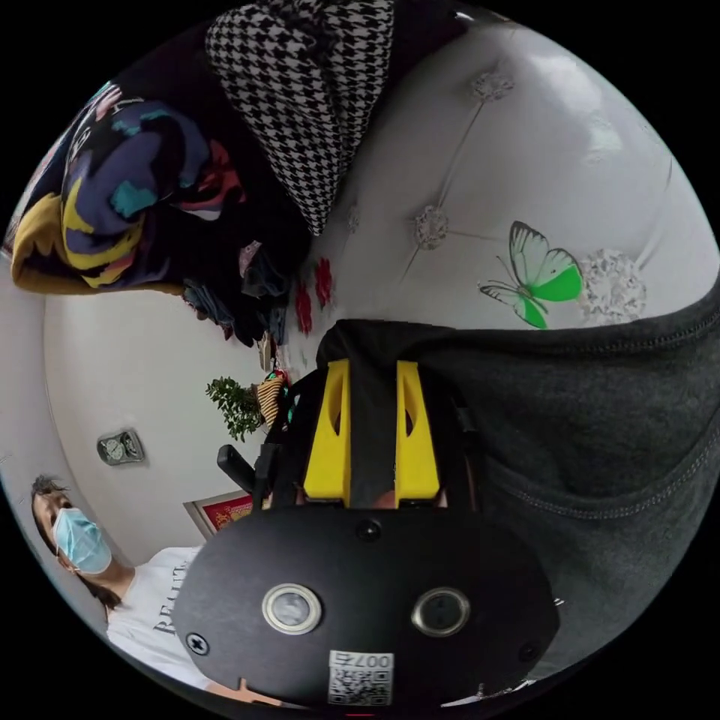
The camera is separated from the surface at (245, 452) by 140.0 cm.
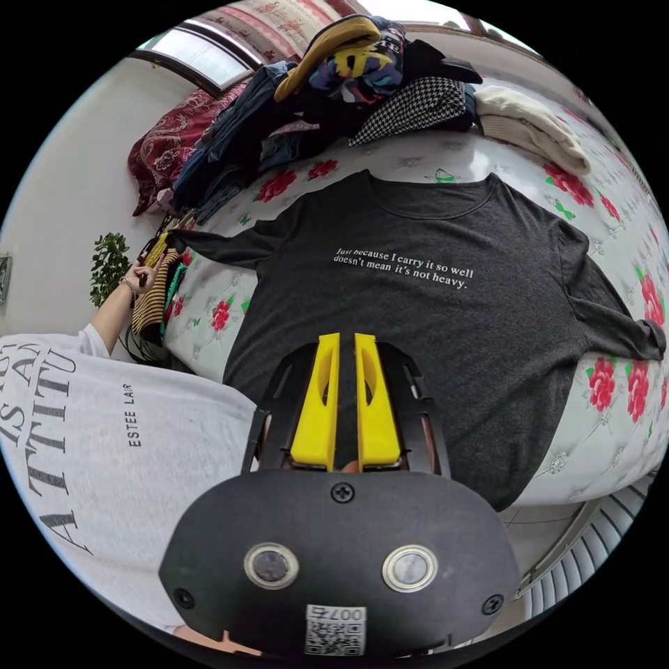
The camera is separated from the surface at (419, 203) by 23.4 cm.
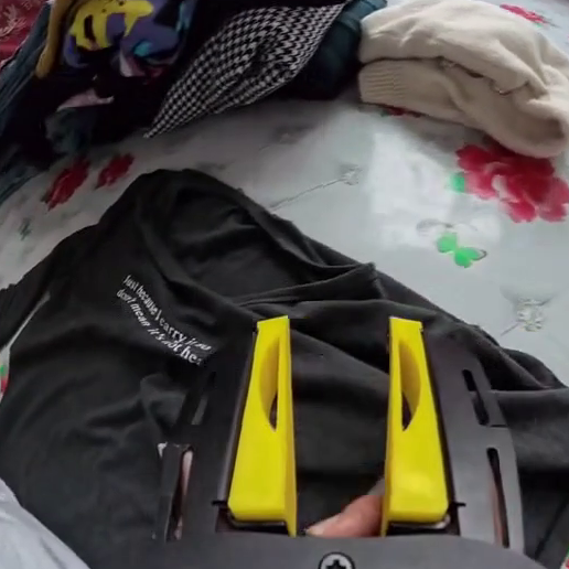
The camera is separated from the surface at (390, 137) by 32.1 cm.
